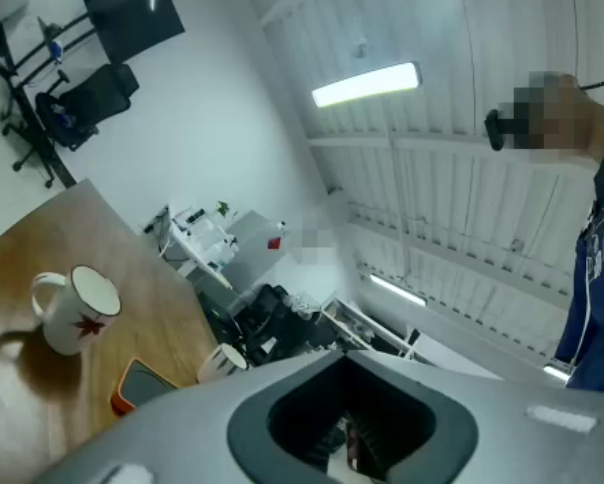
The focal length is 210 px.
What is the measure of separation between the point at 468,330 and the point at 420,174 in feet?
8.93

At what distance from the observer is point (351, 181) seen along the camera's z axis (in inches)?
124.63

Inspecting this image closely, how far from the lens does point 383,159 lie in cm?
243.0

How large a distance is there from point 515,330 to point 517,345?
1.358ft

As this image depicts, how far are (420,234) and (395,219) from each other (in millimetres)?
451

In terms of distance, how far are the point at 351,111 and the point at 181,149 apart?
6.584 ft

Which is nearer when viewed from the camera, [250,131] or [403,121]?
[403,121]

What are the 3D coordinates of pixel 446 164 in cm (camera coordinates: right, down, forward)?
(147.4, -84.1, 178.0)

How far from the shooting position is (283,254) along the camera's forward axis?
2604mm

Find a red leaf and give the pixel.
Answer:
[89,326]

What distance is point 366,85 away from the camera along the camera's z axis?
1432mm

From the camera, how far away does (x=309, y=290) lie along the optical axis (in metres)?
3.70

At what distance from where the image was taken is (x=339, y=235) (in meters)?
3.76

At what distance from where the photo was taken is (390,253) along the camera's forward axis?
3332 mm

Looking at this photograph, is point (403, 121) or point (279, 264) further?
point (279, 264)

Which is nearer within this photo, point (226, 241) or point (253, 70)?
point (226, 241)

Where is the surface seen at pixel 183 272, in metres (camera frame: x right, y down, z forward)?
(-0.895, 0.221, 1.496)

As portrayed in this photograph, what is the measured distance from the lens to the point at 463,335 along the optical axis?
2.83 meters
